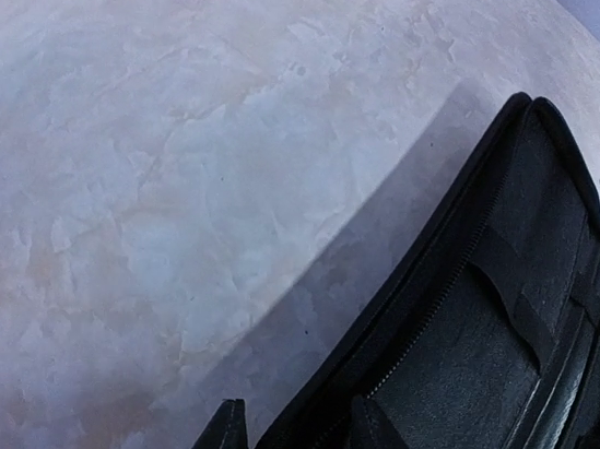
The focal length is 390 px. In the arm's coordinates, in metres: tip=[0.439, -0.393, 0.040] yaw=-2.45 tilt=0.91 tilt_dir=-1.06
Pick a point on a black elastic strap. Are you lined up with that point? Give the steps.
Black elastic strap: pixel (495, 257)
Going straight down, the gripper lands at: (293, 414)
Offset right in the picture ~ 0.089 m
Offset up in the picture ~ 0.055 m
Picture right, in the arm's axes = (cos(yaw), sin(yaw)) = (cos(-2.45), sin(-2.45)) = (-0.770, -0.638)
Picture up, in the arm's axes = (-sin(yaw), cos(yaw)) = (0.638, -0.770)
Move = offset right * picture right + offset up * picture up = 0.089 * (-0.770, -0.638) + 0.055 * (0.638, -0.770) = (-0.033, -0.099) m
New position = tip + move = (0.439, -0.393) + (-0.033, -0.099) = (0.406, -0.492) m
Distance to move = sqrt((-0.033)**2 + (-0.099)**2) = 0.104 m
Lined up (within 0.02 m)? 0.104 >= 0.02, so no
